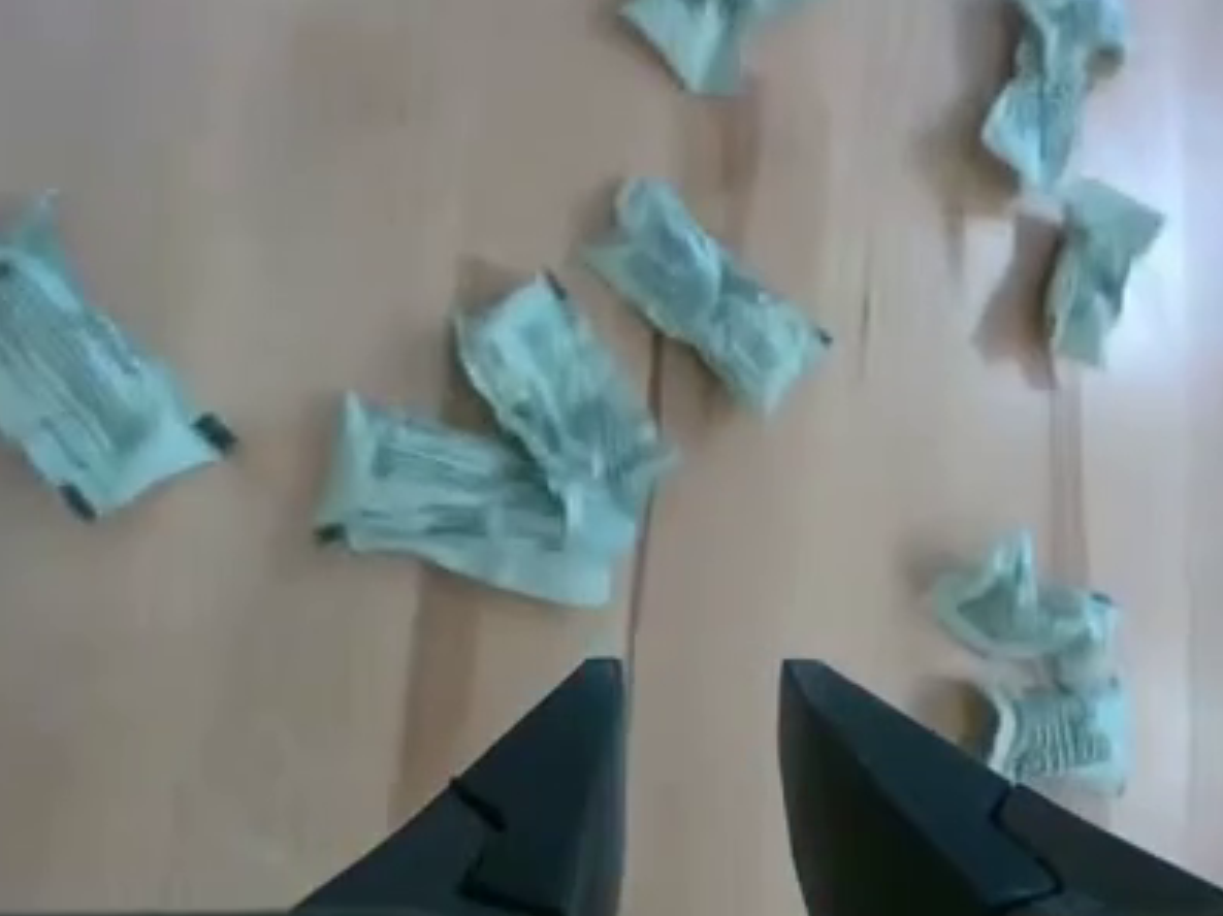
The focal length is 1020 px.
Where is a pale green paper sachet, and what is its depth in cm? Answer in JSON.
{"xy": [657, 258], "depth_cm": 21.0}
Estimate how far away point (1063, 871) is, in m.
0.063
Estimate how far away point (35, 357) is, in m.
0.155
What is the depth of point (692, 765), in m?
0.207
